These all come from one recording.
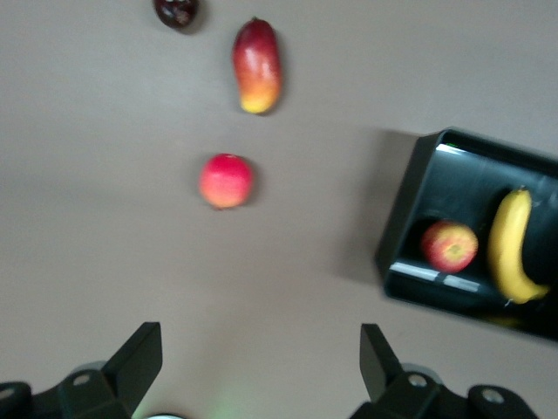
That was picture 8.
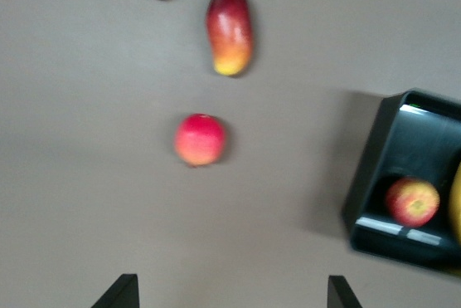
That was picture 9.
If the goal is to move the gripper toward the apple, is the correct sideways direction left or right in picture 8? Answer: right
